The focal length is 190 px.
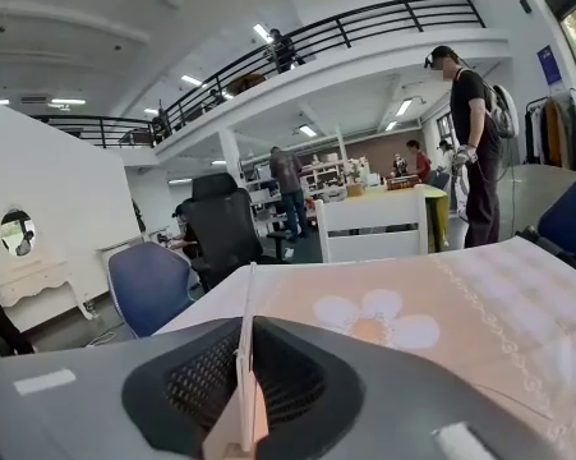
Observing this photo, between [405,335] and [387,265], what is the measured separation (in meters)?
0.189

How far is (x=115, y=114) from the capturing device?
14.623 feet

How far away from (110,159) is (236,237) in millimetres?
2643

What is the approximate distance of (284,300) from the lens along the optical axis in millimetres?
337

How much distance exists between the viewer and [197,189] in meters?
1.238

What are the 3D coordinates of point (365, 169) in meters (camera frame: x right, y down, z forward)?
(2.791, -2.102, 6.599)

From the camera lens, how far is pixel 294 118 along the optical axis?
435.0 cm

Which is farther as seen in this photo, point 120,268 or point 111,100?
point 111,100

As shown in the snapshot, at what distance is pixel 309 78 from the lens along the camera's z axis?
2.634m

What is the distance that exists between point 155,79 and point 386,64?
18.371 feet

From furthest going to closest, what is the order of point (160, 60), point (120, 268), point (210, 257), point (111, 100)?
point (111, 100)
point (160, 60)
point (210, 257)
point (120, 268)

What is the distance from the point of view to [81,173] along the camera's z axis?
1598mm

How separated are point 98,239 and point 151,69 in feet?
16.502

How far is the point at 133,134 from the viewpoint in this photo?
12.508 ft

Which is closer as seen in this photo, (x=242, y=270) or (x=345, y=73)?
(x=242, y=270)

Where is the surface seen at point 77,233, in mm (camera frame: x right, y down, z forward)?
(-2547, 63, 1520)

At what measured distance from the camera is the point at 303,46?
105.28 inches
